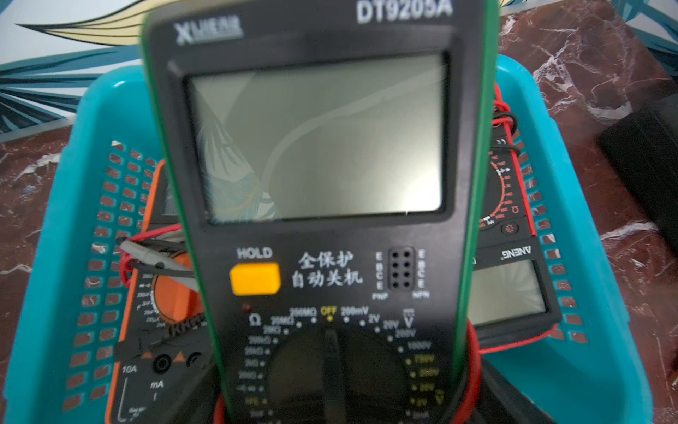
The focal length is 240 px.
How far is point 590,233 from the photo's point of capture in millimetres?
162

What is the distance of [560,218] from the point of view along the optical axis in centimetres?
17.1

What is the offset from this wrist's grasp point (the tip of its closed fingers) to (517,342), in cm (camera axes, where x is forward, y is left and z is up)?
(6.8, -12.3, -3.5)

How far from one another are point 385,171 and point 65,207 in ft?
0.670

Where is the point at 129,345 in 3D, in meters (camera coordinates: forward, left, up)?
(0.139, 0.122, -0.074)

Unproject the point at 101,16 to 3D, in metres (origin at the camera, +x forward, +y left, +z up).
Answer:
(0.234, 0.234, 0.179)

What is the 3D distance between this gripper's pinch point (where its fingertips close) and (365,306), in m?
0.040

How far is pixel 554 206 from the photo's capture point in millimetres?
174

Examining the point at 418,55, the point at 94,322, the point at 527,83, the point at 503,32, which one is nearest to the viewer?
the point at 418,55

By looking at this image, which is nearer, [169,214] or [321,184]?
[321,184]

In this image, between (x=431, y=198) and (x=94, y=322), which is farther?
(x=94, y=322)

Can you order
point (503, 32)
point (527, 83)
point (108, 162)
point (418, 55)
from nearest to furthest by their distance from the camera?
1. point (418, 55)
2. point (108, 162)
3. point (527, 83)
4. point (503, 32)

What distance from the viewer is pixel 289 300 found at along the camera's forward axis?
66 millimetres

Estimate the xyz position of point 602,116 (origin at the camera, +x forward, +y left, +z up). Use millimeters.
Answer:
(322, -359, 120)

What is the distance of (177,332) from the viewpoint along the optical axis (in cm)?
14.4

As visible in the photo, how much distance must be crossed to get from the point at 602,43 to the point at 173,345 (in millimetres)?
630

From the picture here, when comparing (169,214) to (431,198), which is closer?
(431,198)

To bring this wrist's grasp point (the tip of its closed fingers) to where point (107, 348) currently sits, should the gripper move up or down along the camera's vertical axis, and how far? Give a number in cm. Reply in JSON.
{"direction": "down", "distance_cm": 3.6}

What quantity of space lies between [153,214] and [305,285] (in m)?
0.159

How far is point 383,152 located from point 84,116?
0.734 feet

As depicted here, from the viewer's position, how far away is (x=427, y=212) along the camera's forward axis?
61 millimetres

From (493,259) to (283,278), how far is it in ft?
0.526

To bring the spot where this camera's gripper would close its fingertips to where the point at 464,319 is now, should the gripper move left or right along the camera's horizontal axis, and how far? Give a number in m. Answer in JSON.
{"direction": "right", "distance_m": 0.035}

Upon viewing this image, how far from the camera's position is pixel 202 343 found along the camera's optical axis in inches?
5.83

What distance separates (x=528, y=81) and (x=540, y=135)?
0.156ft

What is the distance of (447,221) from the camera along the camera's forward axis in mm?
61

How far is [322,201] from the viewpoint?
63 mm
